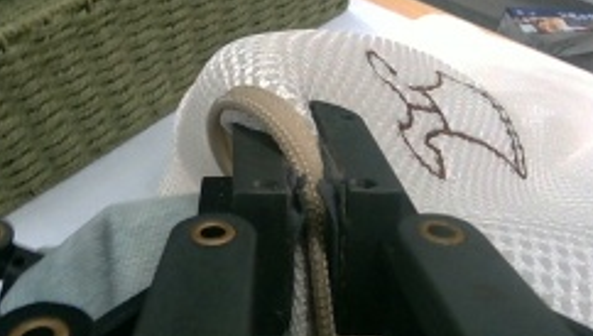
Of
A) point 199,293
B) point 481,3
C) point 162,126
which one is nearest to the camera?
point 199,293

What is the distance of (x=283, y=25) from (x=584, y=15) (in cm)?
136.4

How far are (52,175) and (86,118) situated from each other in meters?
0.043

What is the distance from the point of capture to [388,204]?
0.080m

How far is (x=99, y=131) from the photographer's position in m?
0.342

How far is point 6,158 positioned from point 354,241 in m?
0.285

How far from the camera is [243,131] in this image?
0.111 meters

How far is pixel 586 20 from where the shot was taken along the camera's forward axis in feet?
4.835

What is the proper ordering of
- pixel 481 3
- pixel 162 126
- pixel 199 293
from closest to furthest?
pixel 199 293
pixel 162 126
pixel 481 3

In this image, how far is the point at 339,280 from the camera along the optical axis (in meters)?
0.082

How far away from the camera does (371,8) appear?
481 millimetres

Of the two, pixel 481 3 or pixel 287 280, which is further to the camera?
pixel 481 3

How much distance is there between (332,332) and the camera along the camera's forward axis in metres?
0.086

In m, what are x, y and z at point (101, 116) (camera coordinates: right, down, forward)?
(-0.128, -0.033, 0.337)

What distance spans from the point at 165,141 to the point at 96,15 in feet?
0.342

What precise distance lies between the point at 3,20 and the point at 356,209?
50.1 cm

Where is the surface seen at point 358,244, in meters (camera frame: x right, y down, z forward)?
(0.009, 0.011, 0.081)

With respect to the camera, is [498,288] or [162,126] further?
[162,126]

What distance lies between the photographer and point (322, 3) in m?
0.445

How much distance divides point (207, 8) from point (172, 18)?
29 millimetres

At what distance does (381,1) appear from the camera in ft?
1.619

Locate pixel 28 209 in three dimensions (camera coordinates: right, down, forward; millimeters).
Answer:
(-170, 27, 326)

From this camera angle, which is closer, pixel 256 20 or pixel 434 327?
pixel 434 327
